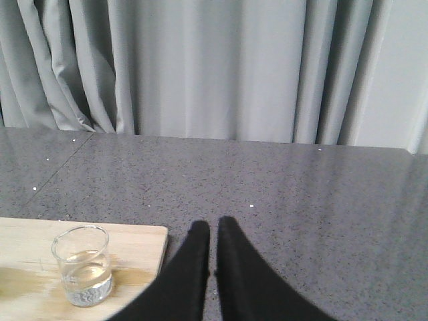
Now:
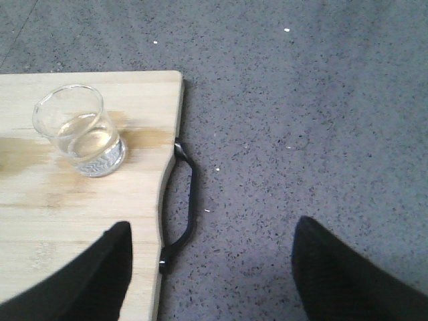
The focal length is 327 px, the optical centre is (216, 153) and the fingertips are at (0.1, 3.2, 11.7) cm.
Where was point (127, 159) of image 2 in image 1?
[112, 293]
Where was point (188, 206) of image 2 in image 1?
out of view
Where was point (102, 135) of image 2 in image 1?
[96, 270]
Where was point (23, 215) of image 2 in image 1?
out of view
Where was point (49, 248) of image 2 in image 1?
out of view
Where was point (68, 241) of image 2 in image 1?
out of view
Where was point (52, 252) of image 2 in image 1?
out of view
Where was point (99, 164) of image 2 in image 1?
[89, 294]
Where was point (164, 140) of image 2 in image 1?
[146, 279]
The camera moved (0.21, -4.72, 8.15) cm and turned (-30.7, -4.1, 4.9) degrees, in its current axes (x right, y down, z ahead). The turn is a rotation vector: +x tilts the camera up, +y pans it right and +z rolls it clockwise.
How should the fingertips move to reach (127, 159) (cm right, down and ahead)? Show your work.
In image 1: (112, 293)
Lens distortion: small
With the camera's turn undone = (112, 293) rotated by (30.7, 4.1, -4.9) degrees = (149, 116)
Parallax in y = 116 - 159 = -43 px
Pixels from centre = 116 - 153 = -37 px
Depth = (focal length × move down - pixels from centre × move ahead) / parallax = (327 × (-4.72) - (-37) × 8.15) / (-43) = (-1543.44 - (-301.55)) / (-43) = -1241.89 / (-43) = 28.9 cm
Right of the camera = (x - centre x) × depth / focal length = (127 - 216) × 28.9 / 327 = -7.9 cm
Down from the camera = (y - centre y) × depth / focal length = (159 - 153) × 28.9 / 327 = 0.5 cm
From the fingertips = (right, down, depth) - fingertips = (-7.9, 0.5, 28.9) - (0.1, 3.2, 11.7) = (-8.0, -2.7, 17.2) cm
Is that point where the fingertips would close? no
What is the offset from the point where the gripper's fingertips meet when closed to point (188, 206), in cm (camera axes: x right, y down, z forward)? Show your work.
In image 1: out of view, so can't triangulate
Depth by eye ≈ 26.8 cm
Right of the camera = (x - centre x) × depth / focal length = (188 - 216) × 26.8 / 327 = -2.3 cm
Down from the camera = (y - centre y) × depth / focal length = (206 - 153) × 26.8 / 327 = 4.3 cm
From the fingertips = (right, down, depth) - fingertips = (-2.3, 4.3, 26.8) - (0.1, 3.2, 11.7) = (-2.4, 1.1, 15.1) cm
Is that point where the fingertips would close? no
